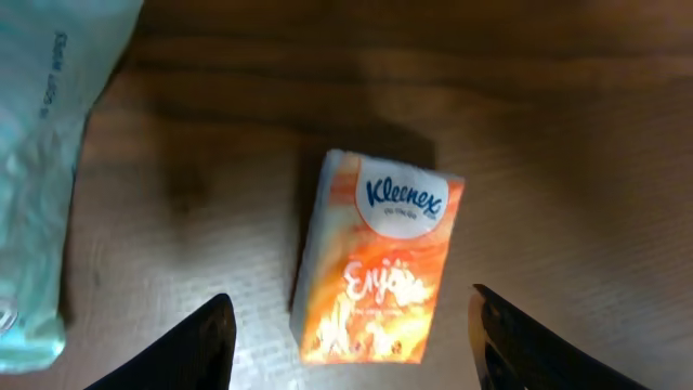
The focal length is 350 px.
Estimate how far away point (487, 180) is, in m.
0.169
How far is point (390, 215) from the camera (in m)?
0.113
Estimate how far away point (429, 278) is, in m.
0.121
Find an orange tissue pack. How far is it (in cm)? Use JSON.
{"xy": [378, 260], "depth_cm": 11.5}
